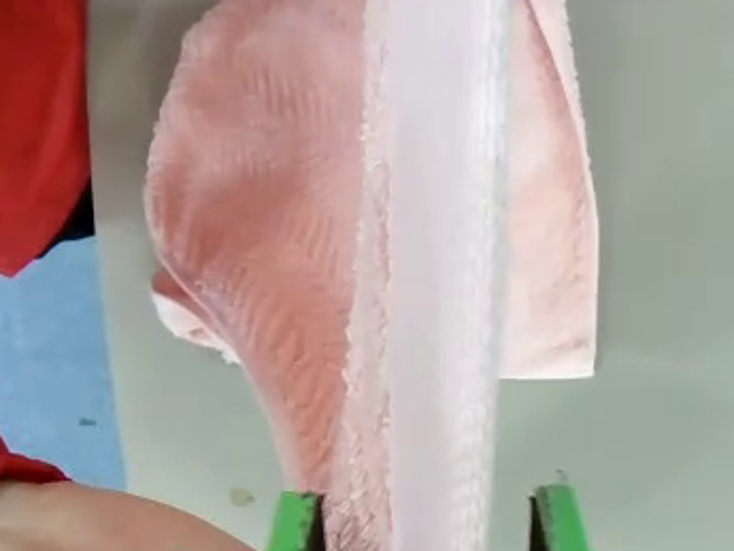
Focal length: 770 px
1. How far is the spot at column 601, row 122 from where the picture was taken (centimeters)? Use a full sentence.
Looking through the camera, the spot at column 601, row 122 is about 45.2cm away.
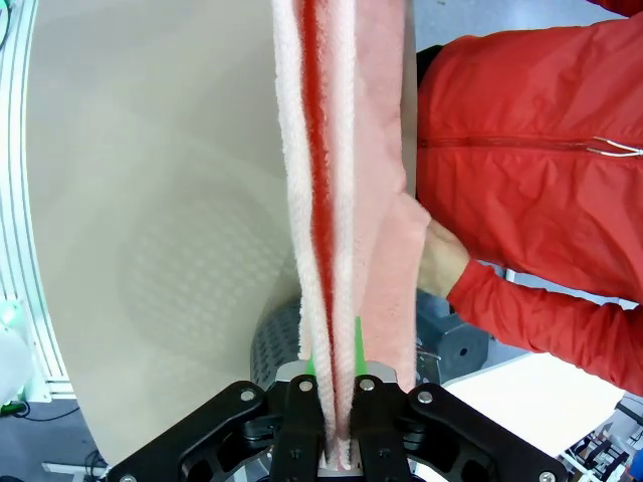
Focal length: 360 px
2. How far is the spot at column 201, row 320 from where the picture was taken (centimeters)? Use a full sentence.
Looking through the camera, the spot at column 201, row 320 is about 51.7cm away.
